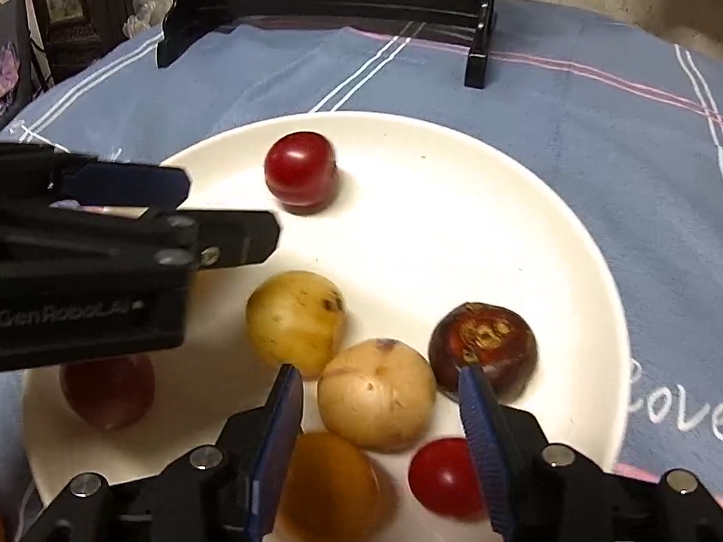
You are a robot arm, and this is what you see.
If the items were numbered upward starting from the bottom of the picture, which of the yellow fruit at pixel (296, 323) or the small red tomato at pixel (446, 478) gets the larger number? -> the yellow fruit
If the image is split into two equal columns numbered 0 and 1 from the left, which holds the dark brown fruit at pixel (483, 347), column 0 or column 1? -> column 1
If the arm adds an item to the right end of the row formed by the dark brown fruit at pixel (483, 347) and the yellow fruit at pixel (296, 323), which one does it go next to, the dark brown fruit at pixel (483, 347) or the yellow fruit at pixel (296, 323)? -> the dark brown fruit
